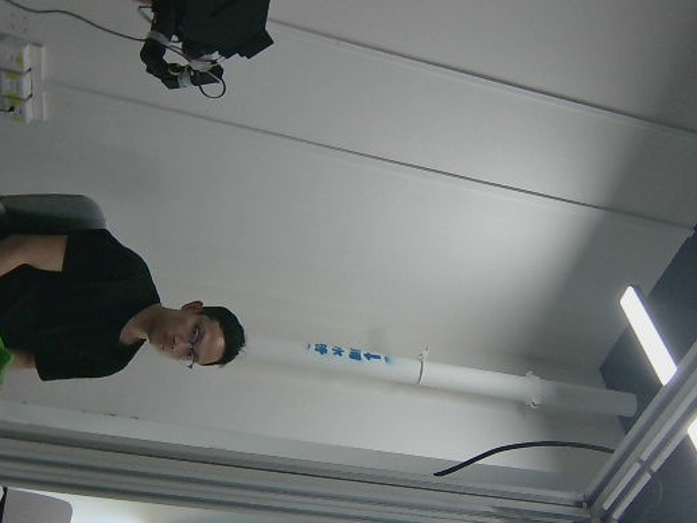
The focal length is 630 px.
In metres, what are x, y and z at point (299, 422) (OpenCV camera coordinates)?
(-0.206, 0.682, 2.643)

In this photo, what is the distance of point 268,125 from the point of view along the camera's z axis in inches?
97.46

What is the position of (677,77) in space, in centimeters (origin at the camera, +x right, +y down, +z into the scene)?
(128.0, -71.8, 239.0)

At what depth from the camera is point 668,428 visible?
570 millimetres

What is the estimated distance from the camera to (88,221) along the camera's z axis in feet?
5.995

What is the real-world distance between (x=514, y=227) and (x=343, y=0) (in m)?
1.213

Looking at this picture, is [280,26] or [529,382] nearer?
[280,26]

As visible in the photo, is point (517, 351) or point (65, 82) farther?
point (517, 351)

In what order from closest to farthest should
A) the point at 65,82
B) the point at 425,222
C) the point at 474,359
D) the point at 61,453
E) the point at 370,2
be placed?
the point at 61,453 → the point at 370,2 → the point at 65,82 → the point at 425,222 → the point at 474,359

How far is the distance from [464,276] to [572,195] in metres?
0.606

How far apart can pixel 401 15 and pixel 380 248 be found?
39.60 inches

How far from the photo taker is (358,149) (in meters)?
2.542

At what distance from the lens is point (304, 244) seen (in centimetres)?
280.8

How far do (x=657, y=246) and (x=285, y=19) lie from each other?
193.4cm

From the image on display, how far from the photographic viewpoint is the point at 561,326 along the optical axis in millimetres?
3127

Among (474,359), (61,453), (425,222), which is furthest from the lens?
(474,359)

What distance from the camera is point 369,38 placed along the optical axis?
89.85 inches

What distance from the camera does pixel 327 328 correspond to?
3.092 m

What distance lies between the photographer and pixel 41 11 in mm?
2196

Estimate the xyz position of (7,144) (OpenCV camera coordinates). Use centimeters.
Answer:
(-133.3, -45.8, 251.2)

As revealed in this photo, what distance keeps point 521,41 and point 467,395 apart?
1.585 m

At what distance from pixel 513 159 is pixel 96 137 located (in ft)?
5.479

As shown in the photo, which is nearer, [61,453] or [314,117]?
[61,453]
